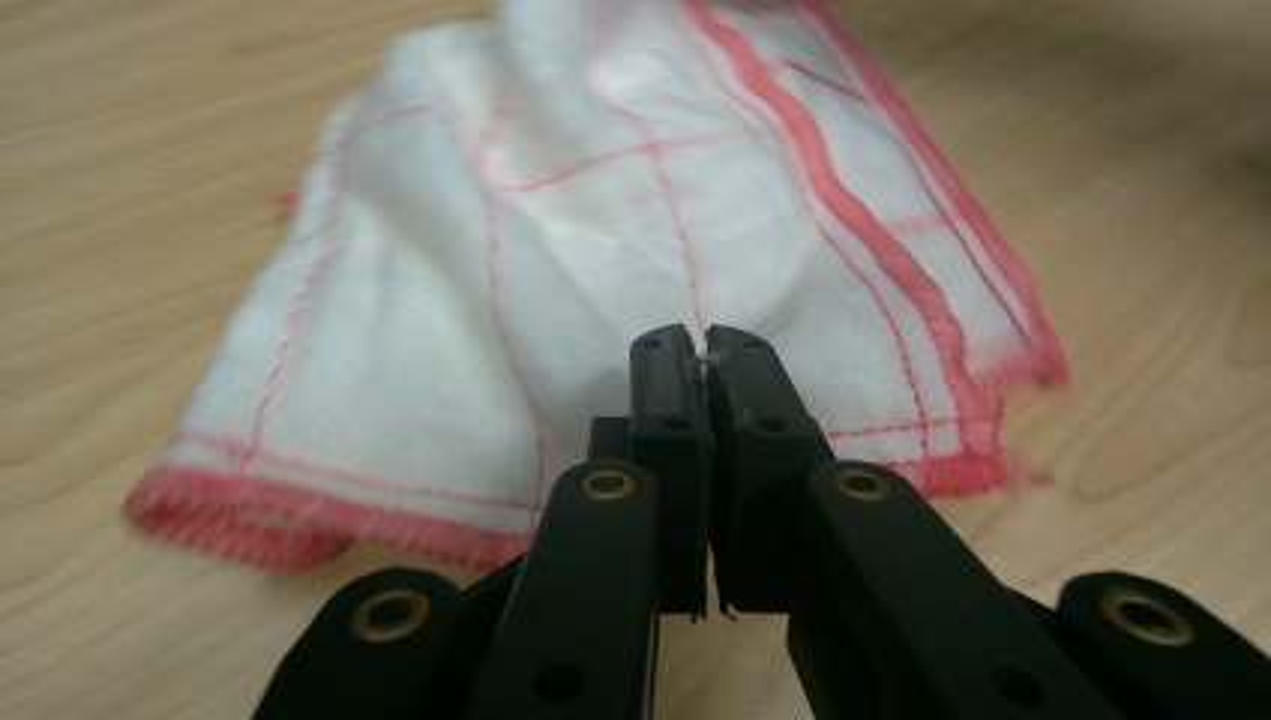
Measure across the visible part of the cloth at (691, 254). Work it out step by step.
Physical size ≈ 17.8 cm
Endpoints: (228, 326), (981, 210)
Size in the image = sqrt((981 - 228)^2 + (326 - 210)^2) = 762 px
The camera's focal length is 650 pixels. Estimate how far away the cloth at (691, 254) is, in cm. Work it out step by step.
Depth = focal length * physical size / size in the image = 650 * 17.8 / 762 = 15.2 cm
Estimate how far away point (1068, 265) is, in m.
0.16
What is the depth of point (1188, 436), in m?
0.14
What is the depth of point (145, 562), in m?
0.12
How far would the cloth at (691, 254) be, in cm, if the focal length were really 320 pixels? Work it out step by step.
Depth = focal length * physical size / size in the image = 320 * 17.8 / 762 = 7.5 cm
